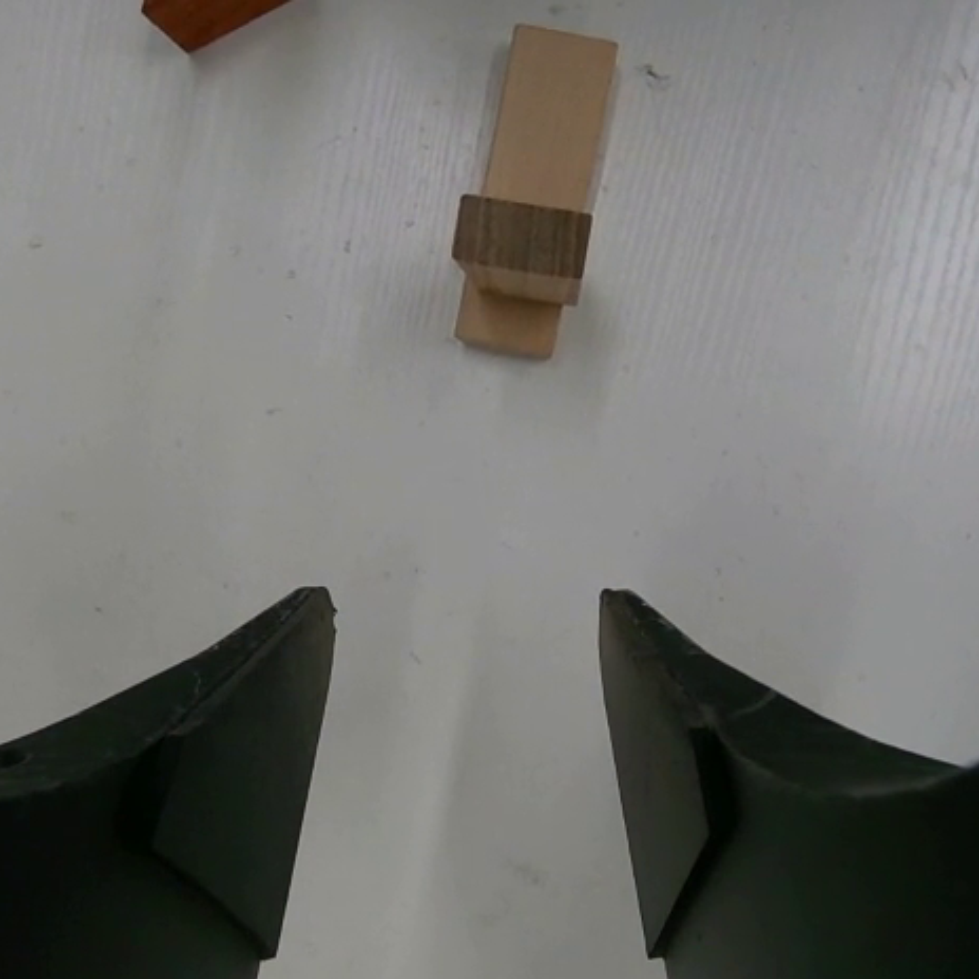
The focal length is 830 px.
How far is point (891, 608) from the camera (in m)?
0.259
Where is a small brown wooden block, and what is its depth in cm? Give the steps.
Pixel: (520, 252)
Edges: (454, 239), (583, 260)
Size in pixels = √((583 - 454)² + (260 - 239)²) = 131 px
True size ≈ 2.9 cm
Distance from the camera = focal length · true size / size in pixels = 830 · 2.9 / 131 = 18.4 cm
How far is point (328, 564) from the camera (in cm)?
27.2
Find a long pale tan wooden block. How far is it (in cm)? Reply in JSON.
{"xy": [558, 79], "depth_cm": 23.1}
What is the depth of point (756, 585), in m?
0.261
